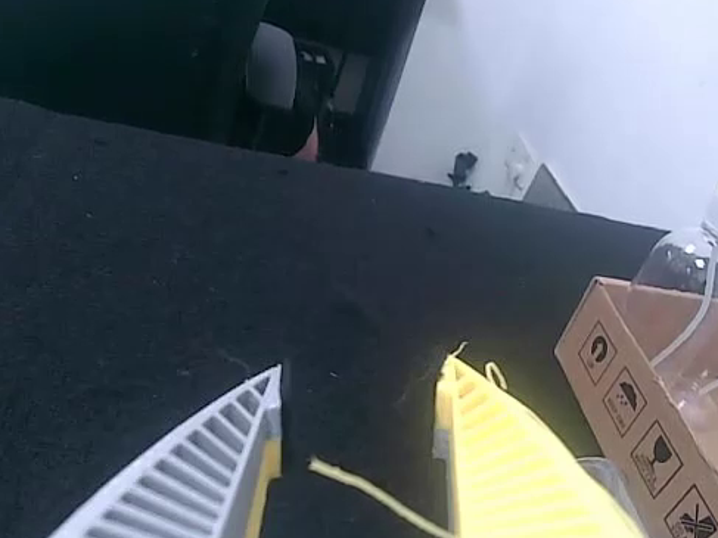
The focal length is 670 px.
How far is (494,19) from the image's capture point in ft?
5.757

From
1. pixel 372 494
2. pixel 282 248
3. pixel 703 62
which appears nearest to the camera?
pixel 372 494

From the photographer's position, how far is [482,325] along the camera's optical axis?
0.417 metres

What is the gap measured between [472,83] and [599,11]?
455 mm

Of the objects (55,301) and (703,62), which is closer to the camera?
(55,301)

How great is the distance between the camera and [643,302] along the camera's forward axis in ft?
1.204

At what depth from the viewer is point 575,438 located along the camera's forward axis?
35.8cm

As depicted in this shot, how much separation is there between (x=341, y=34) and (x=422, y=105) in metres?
0.312

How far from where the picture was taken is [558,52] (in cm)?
155.9

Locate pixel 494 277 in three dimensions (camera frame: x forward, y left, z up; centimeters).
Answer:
(46.4, -9.4, -0.6)

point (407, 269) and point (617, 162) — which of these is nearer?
point (407, 269)

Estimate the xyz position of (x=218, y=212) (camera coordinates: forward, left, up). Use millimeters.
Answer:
(445, 93, 37)

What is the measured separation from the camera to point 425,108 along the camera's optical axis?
1864 mm

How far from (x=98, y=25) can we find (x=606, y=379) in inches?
23.00

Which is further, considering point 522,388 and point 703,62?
point 703,62

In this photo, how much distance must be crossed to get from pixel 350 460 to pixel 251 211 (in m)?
0.208

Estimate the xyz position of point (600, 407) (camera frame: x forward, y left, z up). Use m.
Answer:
(0.365, -0.132, -0.075)

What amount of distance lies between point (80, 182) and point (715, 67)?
1.060m

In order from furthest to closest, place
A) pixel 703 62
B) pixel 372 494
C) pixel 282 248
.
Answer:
pixel 703 62 → pixel 282 248 → pixel 372 494

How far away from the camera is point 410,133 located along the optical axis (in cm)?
189.4

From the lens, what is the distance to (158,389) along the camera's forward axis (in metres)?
0.314

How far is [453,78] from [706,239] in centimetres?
157.0

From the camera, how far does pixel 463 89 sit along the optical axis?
6.060ft
